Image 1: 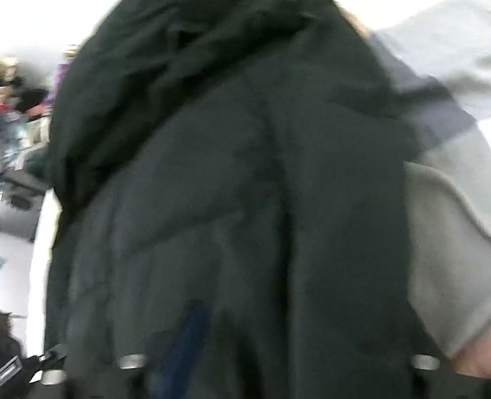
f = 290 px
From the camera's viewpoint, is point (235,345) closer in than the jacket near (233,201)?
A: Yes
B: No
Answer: A
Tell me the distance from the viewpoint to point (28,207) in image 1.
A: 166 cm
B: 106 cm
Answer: A
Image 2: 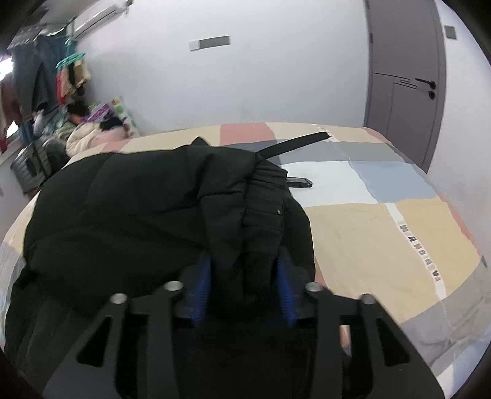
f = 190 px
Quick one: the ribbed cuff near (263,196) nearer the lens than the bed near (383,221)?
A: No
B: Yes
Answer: B
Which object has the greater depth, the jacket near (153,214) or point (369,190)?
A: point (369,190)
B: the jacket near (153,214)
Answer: A
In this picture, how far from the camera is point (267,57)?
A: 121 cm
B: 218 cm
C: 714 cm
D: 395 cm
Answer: A
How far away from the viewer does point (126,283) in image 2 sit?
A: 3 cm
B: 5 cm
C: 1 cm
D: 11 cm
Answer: D
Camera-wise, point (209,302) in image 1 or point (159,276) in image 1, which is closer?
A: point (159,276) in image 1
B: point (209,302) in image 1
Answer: B
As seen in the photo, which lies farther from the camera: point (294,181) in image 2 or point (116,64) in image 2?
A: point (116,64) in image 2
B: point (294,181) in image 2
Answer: A
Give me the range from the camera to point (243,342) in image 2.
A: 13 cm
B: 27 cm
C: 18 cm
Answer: A
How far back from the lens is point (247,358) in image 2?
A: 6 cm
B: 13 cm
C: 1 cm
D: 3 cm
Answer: B
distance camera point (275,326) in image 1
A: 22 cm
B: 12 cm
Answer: B
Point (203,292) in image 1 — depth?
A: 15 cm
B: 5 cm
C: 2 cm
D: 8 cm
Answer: A
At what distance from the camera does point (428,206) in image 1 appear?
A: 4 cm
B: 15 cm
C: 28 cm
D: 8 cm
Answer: B
